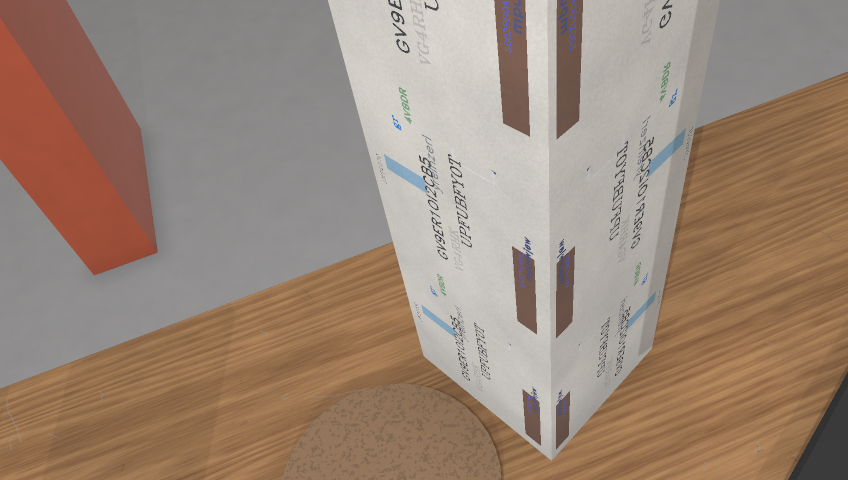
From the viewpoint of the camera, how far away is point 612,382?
276 mm

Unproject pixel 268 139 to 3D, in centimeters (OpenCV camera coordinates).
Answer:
(-36.4, -23.5, 162.7)

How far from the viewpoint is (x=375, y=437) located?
0.924 ft

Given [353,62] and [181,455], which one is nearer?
[353,62]

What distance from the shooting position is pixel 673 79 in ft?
0.578

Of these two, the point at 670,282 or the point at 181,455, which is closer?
the point at 181,455

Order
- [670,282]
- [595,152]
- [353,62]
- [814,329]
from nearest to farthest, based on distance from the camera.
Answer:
[595,152] → [353,62] → [814,329] → [670,282]

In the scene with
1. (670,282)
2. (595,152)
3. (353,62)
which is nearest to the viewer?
(595,152)

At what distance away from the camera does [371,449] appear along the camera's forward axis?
27.9 cm

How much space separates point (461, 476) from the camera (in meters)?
0.266

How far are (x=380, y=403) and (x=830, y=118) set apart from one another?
0.918 feet

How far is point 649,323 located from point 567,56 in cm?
16.4

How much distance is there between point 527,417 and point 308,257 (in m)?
1.140

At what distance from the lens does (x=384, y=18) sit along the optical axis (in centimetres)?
16.4

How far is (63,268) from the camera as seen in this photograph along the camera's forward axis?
56.82 inches

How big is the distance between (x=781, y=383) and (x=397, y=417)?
0.506 feet

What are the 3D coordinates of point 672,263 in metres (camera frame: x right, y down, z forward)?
(0.115, 0.011, 0.322)

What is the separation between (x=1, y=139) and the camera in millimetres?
1150

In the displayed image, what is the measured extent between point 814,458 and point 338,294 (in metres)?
0.208

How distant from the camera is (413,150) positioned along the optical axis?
0.637ft

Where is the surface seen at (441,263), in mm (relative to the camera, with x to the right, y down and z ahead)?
(6, 8, 229)

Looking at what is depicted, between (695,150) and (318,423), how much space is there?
0.238m

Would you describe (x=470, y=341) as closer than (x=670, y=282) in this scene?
Yes
